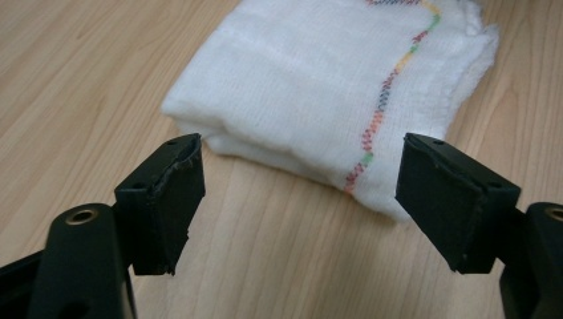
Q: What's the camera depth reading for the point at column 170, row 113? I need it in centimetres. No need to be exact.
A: about 14 cm
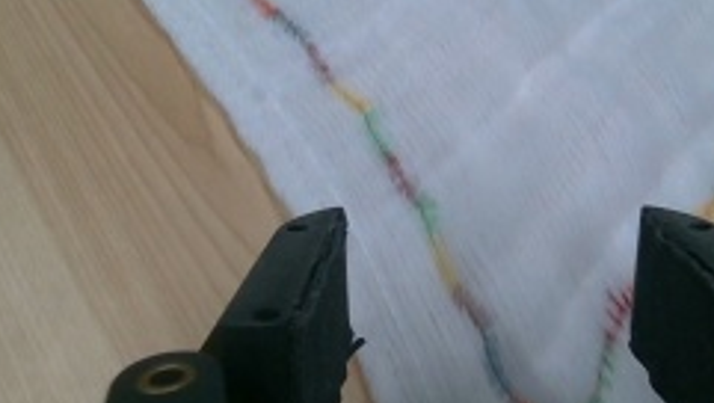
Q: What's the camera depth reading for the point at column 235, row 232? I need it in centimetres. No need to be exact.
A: about 15 cm
